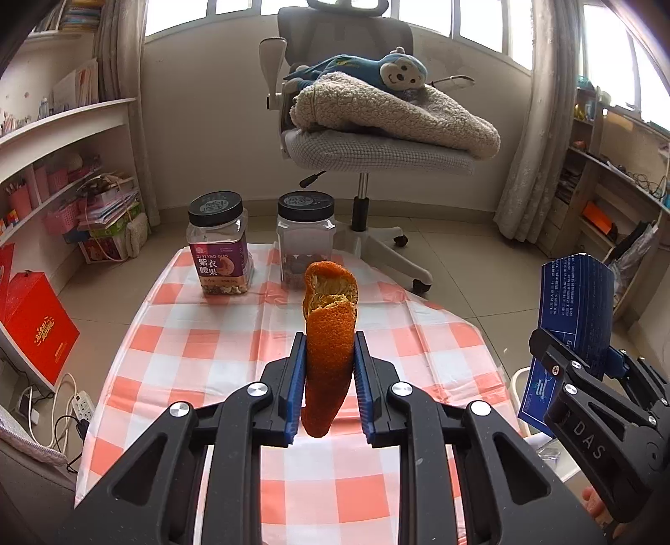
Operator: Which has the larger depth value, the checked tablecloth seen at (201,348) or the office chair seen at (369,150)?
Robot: the office chair
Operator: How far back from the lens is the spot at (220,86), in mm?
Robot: around 883 millimeters
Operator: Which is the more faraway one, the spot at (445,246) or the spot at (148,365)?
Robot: the spot at (445,246)
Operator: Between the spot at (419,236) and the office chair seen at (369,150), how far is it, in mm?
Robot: around 863 millimeters
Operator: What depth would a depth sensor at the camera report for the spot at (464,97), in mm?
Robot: around 975 millimeters
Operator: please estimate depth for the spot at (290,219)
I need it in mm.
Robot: around 392 millimeters
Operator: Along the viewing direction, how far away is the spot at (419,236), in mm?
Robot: around 1229 millimeters
